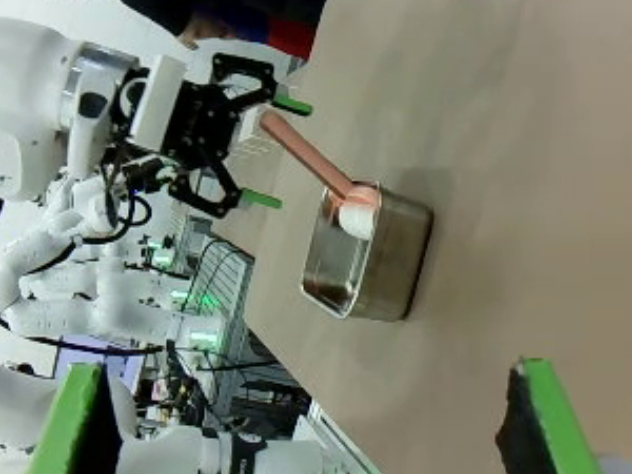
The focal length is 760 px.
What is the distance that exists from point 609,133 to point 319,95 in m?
0.755

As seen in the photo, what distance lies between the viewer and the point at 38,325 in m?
2.153

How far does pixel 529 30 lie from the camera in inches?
22.86

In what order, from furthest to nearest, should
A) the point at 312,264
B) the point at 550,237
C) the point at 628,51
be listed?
the point at 312,264
the point at 550,237
the point at 628,51

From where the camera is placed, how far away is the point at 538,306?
1.592 feet

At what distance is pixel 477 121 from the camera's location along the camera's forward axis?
63.7 cm

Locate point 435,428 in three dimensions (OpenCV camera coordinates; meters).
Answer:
(0.092, 0.149, 0.575)

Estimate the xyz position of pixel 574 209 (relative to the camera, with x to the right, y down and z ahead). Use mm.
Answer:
(166, -16, 474)

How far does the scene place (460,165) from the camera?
0.646 metres

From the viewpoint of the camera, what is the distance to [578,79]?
500 mm

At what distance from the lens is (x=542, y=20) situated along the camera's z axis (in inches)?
22.13

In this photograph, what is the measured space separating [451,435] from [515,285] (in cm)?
12.2

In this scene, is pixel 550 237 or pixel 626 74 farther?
pixel 550 237

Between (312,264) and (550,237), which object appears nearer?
(550,237)

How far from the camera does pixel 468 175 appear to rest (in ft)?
2.050

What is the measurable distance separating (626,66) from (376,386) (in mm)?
379

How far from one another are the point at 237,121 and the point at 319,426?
68.5 centimetres

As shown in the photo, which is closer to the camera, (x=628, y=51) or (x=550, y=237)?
(x=628, y=51)

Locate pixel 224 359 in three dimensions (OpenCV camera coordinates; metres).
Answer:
(-0.266, 0.356, 2.191)

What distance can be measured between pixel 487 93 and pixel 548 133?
118 millimetres

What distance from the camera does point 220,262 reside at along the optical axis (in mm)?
2717

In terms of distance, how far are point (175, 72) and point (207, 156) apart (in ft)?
0.364

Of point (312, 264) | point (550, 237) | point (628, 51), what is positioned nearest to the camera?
point (628, 51)
